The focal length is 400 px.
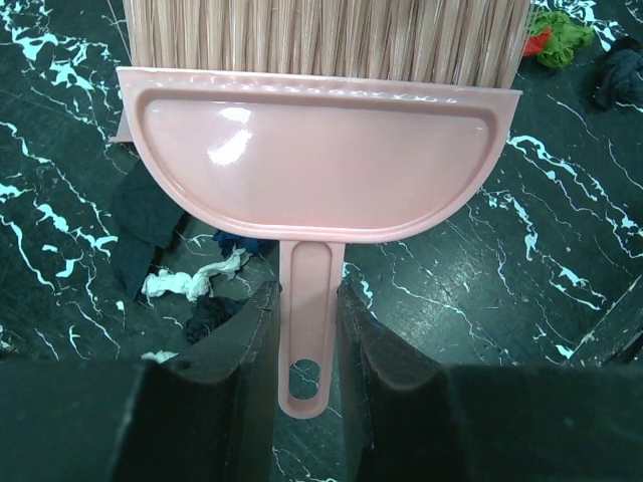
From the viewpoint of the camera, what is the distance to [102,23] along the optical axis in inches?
12.35

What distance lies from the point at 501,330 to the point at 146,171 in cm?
28.9

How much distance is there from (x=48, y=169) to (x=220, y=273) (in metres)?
0.15

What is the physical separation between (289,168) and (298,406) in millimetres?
107

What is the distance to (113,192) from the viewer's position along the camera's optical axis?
0.965 ft

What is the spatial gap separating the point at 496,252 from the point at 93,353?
30.5 cm

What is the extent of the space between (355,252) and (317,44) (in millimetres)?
196

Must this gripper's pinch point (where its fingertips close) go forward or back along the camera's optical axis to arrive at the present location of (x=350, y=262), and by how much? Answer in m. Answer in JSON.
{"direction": "forward", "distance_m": 0.145}

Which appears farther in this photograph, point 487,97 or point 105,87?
point 105,87

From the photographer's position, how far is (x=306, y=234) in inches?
5.10

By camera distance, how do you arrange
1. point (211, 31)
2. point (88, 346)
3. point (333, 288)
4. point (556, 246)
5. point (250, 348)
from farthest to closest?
point (556, 246), point (88, 346), point (333, 288), point (211, 31), point (250, 348)

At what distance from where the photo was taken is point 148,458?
37 millimetres

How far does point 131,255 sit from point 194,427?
256mm

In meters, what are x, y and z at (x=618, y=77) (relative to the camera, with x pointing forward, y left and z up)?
(0.301, -0.235, 0.129)

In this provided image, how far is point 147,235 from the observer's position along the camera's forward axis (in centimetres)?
27.6

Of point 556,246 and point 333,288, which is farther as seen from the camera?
point 556,246

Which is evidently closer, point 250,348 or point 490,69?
point 250,348

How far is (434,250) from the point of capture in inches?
11.69

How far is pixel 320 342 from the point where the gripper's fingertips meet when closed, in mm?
21

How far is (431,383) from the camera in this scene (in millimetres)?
41

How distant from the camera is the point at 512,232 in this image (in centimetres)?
30.1

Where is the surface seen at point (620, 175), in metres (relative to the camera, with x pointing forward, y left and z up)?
(0.311, -0.245, 0.055)

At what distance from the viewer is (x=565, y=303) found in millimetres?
295

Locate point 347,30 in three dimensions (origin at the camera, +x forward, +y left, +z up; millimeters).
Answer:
(110, -9, 60)

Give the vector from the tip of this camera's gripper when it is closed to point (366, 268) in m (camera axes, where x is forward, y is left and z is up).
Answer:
(0.144, -0.041, 0.000)

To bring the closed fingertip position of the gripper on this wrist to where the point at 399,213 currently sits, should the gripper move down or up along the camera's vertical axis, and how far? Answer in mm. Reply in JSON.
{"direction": "up", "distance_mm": 28}

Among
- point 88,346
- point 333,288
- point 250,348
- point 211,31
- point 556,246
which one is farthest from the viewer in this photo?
point 556,246
